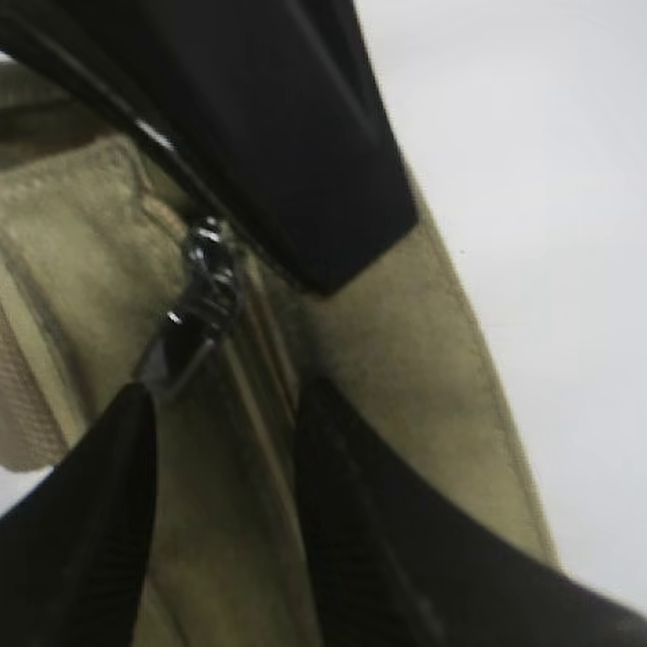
The sideways correction needed to align the end effector with the yellow bag near 59,283 is 33 millimetres left.
Counting only the direction the gripper points, the yellow bag near 59,283 is ahead of the jaw tips by 22 millimetres.
Per the wrist feed, pointing the jaws at the yellow bag near 59,283 needs a move up.
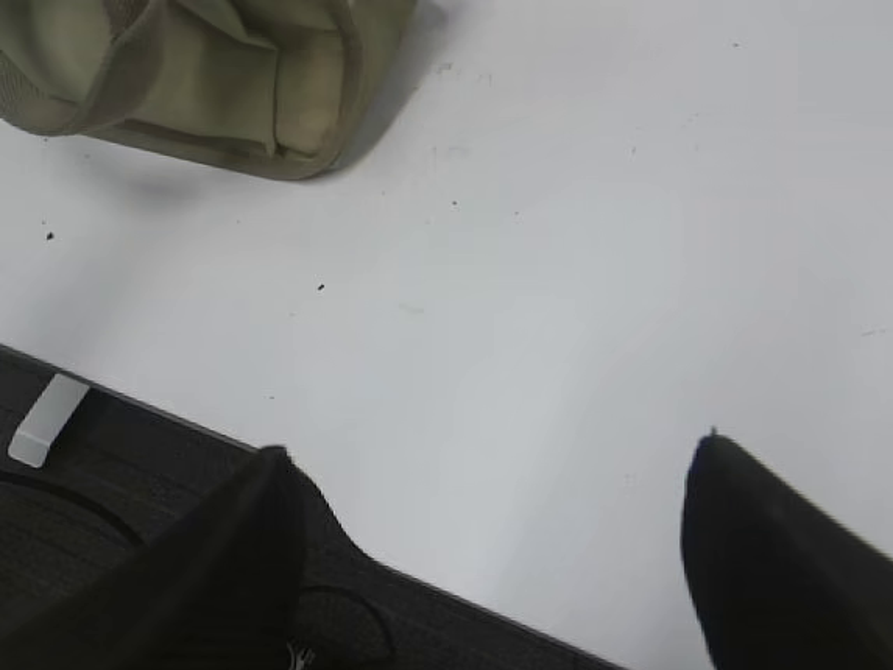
The sideways correction needed to align the end effector with the bag near 204,70 is 139 millimetres left.
Counting only the direction the gripper points, the bag near 204,70 is ahead of the jaw tips by 314 millimetres.
Per the wrist feed, pointing the jaws at the bag near 204,70 needs a move up.
